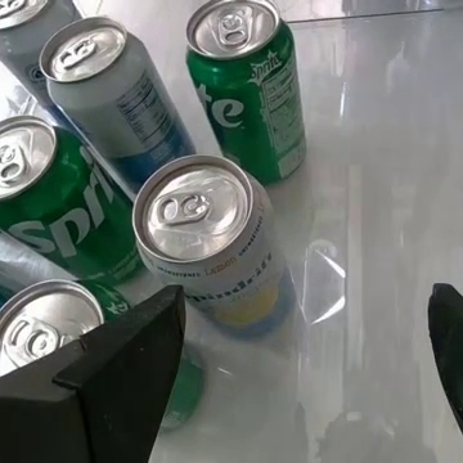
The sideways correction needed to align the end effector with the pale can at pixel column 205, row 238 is 4 cm to the left.
